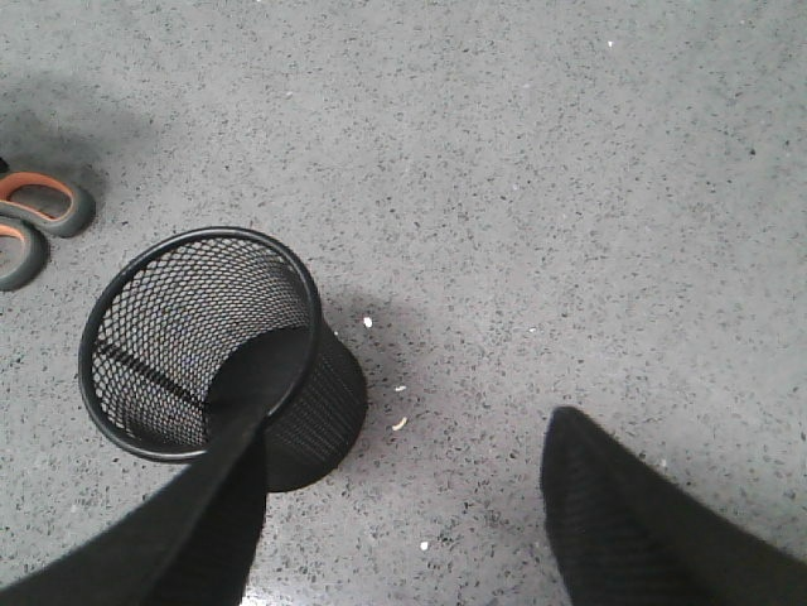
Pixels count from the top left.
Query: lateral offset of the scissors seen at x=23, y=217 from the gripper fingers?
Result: Something like 22.8 cm to the left.
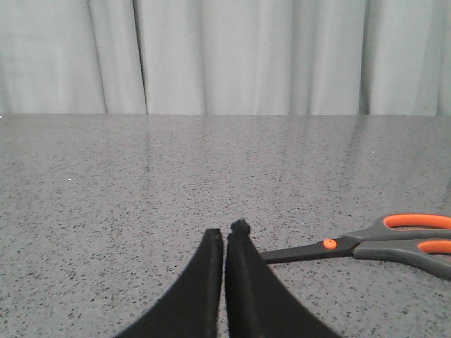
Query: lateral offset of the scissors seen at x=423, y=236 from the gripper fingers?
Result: Something like 16.3 cm to the right.
